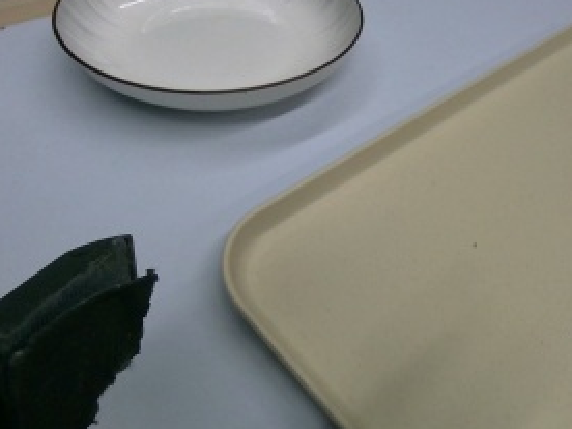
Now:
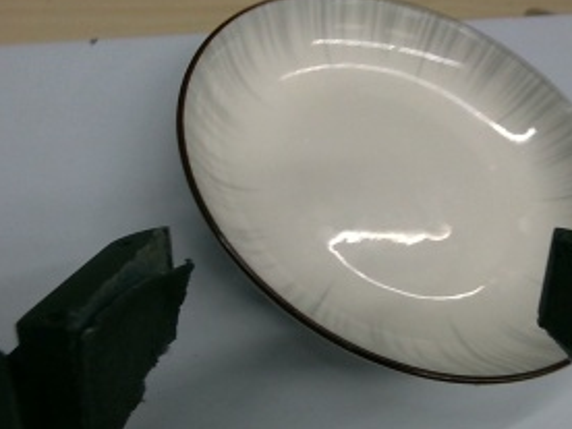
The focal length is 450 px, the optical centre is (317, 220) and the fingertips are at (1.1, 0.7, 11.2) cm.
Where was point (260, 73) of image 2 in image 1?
[108, 8]
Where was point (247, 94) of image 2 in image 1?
[105, 22]
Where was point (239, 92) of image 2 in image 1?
[99, 22]
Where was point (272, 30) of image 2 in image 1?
out of view
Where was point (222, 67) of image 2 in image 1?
[81, 6]
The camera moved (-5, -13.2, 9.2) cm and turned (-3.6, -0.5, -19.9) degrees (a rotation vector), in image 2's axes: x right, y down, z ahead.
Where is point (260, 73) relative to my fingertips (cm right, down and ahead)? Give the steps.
In image 1: (108, 8)
Lens distortion: small
With the camera's turn undone = (108, 8) rotated by (3.6, 0.5, 19.9) degrees = (197, -87)
Disparity in y = -87 - 73 = -160 px
Pixels from centre = -87 - 220 = -307 px
Depth = (focal length * move down - pixels from centre * move ahead) / disparity = (450 * (-13.2) - (-307) * 9.2) / (-160) = (-5940 - (-2824.4)) / (-160) = -3115.6 / (-160) = 19.5 cm
Right of the camera = (x - centre x) * depth / focal length = (260 - 317) * 19.5 / 450 = -2.5 cm
Down from the camera = (y - centre y) * depth / focal length = (73 - 220) * 19.5 / 450 = -6.4 cm
From the fingertips = (right, down, depth) - fingertips = (-2.5, -6.4, 19.5) - (1.1, 0.7, 11.2) = (-3.6, -7.1, 8.3) cm
Would the fingertips close on that exact spot? no
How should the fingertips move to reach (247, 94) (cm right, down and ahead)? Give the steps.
In image 1: (105, 22)
Lens distortion: small
With the camera's turn undone = (105, 22) rotated by (3.6, 0.5, 19.9) degrees = (190, -74)
Disparity in y = -74 - 94 = -168 px
Pixels from centre = -74 - 220 = -294 px
Depth = (focal length * move down - pixels from centre * move ahead) / disparity = (450 * (-13.2) - (-294) * 9.2) / (-168) = (-5940 - (-2704.8)) / (-168) = -3235.2 / (-168) = 19.3 cm
Right of the camera = (x - centre x) * depth / focal length = (247 - 317) * 19.3 / 450 = -3.0 cm
Down from the camera = (y - centre y) * depth / focal length = (94 - 220) * 19.3 / 450 = -5.4 cm
From the fingertips = (right, down, depth) - fingertips = (-3.0, -5.4, 19.3) - (1.1, 0.7, 11.2) = (-4.1, -6.1, 8.1) cm
Would the fingertips close on that exact spot? no
